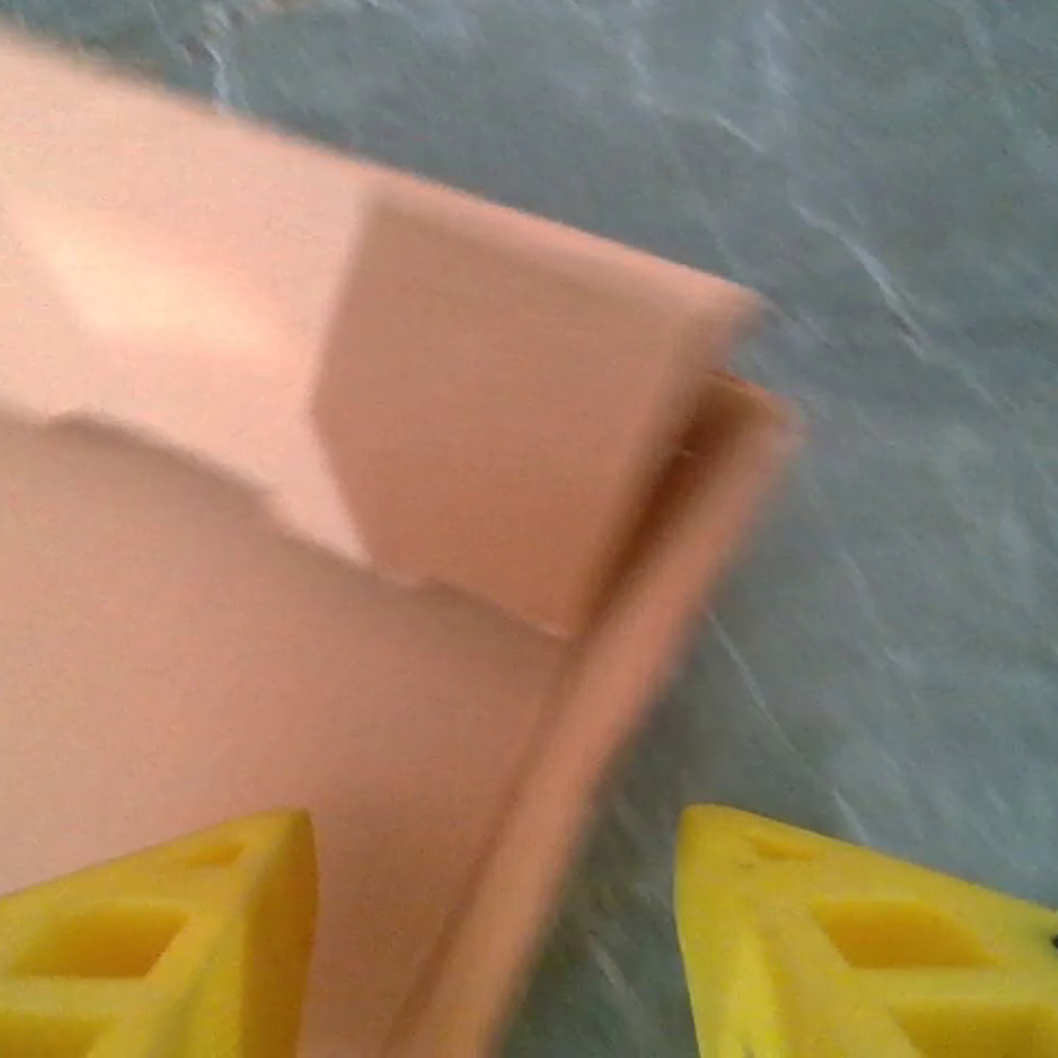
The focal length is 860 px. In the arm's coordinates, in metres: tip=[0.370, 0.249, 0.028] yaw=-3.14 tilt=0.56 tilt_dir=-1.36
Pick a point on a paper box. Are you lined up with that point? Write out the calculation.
Paper box: pixel (109, 662)
Where the gripper would land: (497, 840)
Gap right in the image ≈ -0.045 m
Gap up in the image ≈ 0.019 m
Image right, in the arm's axes = (cos(yaw), sin(yaw)) = (cos(-3.14), sin(-3.14)) = (-1.000, -0.002)
Image up, in the arm's axes = (-sin(yaw), cos(yaw)) = (0.002, -1.000)
Move = gap right · image right + gap up · image up = -0.045 · (-1.000, -0.002) + 0.019 · (0.002, -1.000) = (0.045, -0.019) m
New position = tip + move = (0.370, 0.249) + (0.045, -0.019) = (0.415, 0.230) m
Distance to move = √(0.045² + (-0.019)²) = 0.049 m
Lined up (within 0.02 m)? 0.049 ≥ 0.02, so no
